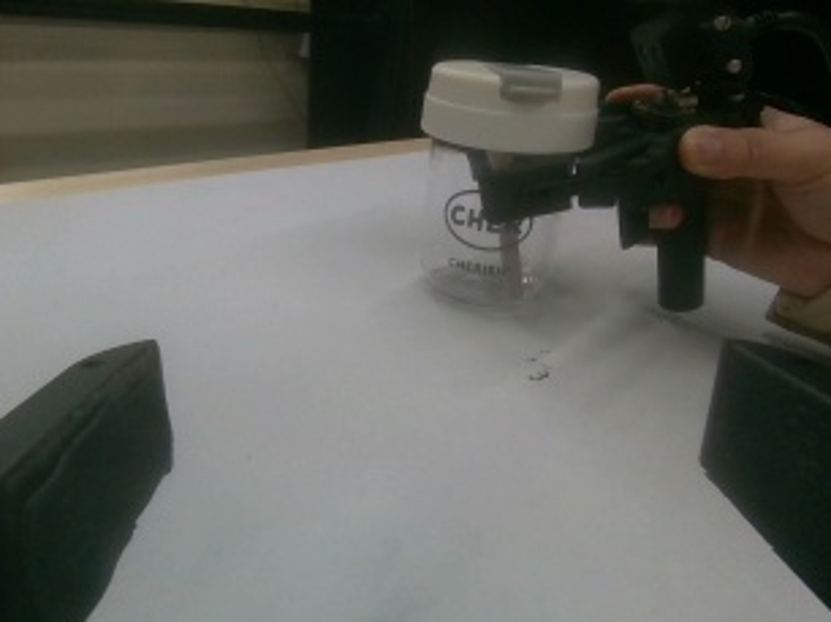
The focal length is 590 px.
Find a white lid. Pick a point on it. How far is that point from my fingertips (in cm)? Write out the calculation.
Where the fingertips would meet: at (428, 365), depth ≈ 11.4 cm
White lid: at (520, 110), depth ≈ 25.3 cm
Forward = object depth − fingertip depth = 25.3 − 11.4 = 13.9 cm
Right of the fingertips ≈ 5.1 cm
Down from the fingertips ≈ -10.0 cm
Distance = √(forward² + right² + down²) = √(13.9² + 5.1² + (-10.0)²) = 17.9 cm
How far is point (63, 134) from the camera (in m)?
1.49
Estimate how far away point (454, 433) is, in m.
0.23
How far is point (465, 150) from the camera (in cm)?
26.7
